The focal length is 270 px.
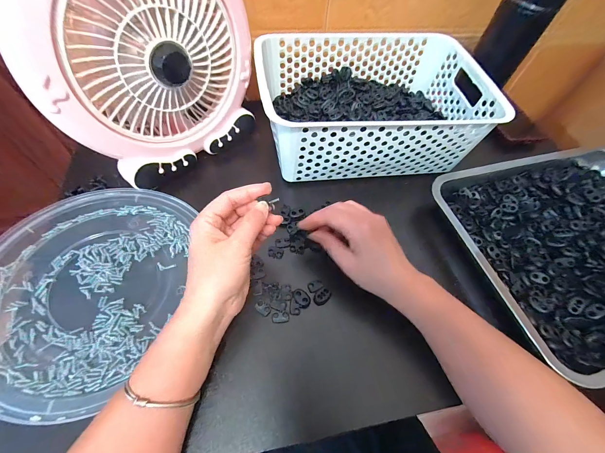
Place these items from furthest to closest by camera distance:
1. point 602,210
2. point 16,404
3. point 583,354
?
point 602,210 > point 583,354 > point 16,404

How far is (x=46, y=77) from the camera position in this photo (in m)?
0.248

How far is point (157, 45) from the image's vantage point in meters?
0.291

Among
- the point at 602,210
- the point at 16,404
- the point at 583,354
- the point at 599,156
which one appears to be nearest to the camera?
the point at 16,404

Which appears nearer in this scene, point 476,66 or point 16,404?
point 16,404

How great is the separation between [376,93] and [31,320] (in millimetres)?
532

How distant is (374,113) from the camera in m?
0.419

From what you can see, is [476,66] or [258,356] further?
[476,66]

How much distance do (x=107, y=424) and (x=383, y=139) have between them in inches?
14.70

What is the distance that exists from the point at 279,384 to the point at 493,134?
0.552 m

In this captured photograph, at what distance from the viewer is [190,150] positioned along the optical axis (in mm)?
385

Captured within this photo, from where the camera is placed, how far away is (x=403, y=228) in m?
0.429

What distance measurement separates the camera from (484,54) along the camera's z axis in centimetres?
44.5

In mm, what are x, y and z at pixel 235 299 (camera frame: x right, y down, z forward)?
(-57, 62, 233)

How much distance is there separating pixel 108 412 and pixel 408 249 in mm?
391

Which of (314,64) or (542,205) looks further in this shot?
(314,64)

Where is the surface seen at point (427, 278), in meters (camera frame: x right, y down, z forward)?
(0.127, 0.053, 0.276)

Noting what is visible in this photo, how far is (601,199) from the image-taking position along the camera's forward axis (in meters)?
0.370

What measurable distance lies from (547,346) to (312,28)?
0.534m

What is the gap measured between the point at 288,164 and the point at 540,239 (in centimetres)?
35.1

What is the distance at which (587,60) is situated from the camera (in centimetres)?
67.0

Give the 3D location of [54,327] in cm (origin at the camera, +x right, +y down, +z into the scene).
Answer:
(-24.4, 10.0, 26.9)

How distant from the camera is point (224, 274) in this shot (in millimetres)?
221
